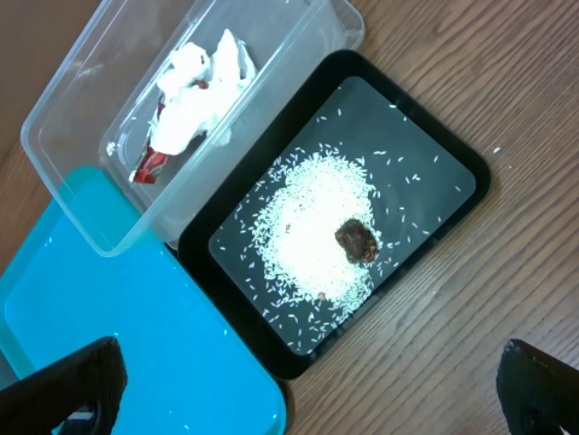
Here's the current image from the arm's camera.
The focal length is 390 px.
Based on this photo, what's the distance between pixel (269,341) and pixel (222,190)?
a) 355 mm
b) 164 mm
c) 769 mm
b) 164 mm
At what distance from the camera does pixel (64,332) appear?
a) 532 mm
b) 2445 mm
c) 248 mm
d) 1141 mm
a) 532 mm
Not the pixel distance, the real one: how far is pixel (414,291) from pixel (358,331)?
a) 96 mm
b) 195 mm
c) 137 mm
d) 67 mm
d) 67 mm
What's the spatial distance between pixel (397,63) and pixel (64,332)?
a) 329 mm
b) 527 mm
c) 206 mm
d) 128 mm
b) 527 mm
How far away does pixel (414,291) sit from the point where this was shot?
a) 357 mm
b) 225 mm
a) 357 mm
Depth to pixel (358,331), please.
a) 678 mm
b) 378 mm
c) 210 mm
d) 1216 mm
b) 378 mm
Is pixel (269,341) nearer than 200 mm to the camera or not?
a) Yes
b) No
b) No
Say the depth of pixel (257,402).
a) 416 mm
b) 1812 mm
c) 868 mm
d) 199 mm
a) 416 mm
